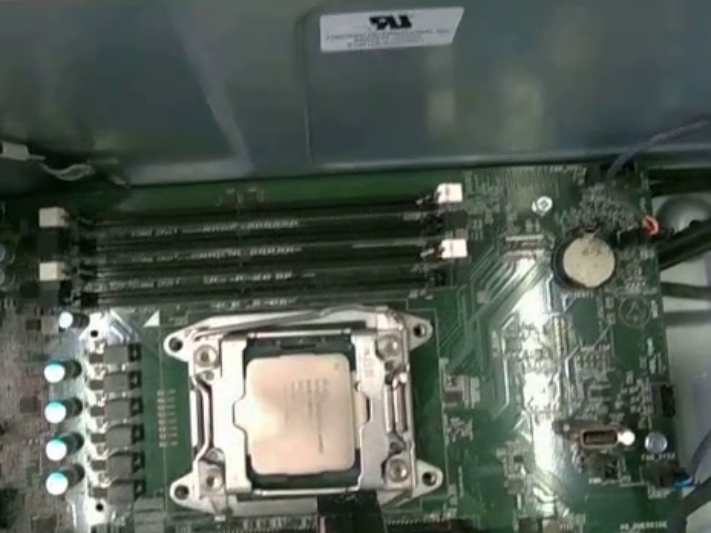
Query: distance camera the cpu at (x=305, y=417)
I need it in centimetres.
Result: About 22.3 centimetres from the camera.
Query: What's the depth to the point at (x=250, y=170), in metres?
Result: I'd estimate 0.231 metres.
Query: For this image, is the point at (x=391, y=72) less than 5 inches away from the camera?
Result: Nope.
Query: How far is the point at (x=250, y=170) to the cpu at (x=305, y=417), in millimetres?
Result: About 95 millimetres.
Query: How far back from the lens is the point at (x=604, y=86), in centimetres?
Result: Close to 17.4 centimetres.
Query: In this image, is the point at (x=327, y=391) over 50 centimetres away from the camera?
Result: Nope.
